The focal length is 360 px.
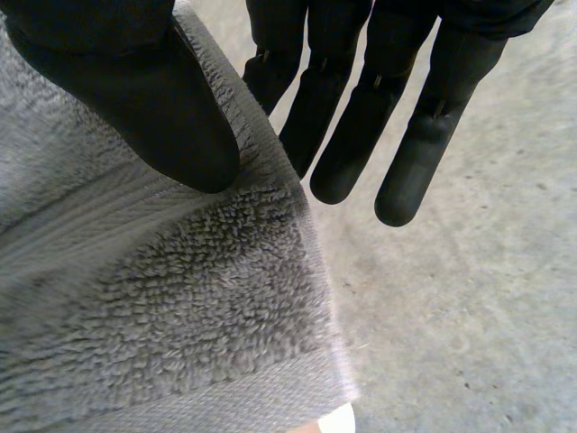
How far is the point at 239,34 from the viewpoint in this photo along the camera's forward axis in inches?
26.27

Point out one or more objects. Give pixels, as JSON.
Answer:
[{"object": "grey towel", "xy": [161, 298]}]

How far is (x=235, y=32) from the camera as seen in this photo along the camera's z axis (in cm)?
67.1

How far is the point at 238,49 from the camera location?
26.40 inches
